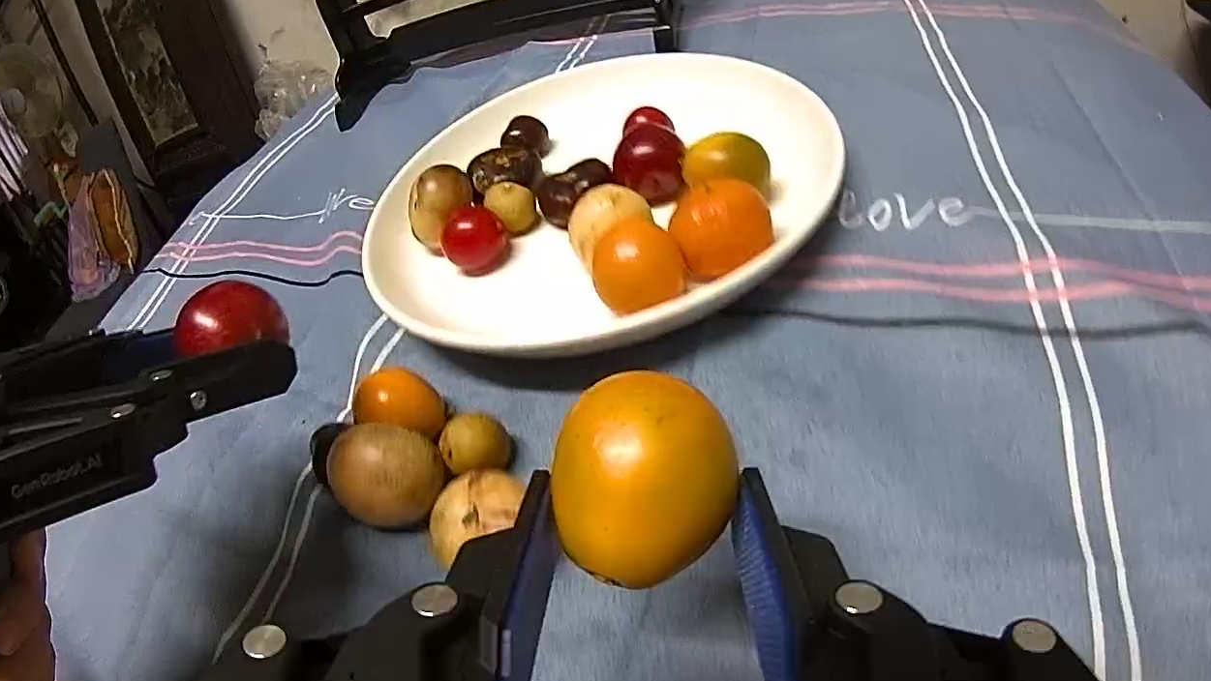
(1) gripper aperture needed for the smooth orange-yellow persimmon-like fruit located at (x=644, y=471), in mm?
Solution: My estimate is 34 millimetres.
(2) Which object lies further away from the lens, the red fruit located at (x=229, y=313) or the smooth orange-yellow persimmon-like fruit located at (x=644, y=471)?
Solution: Farther: the red fruit
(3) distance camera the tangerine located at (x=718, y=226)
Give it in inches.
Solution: Its depth is about 9.1 inches.
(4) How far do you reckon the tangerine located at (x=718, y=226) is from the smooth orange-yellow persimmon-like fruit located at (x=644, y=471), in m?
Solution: Around 0.152 metres.
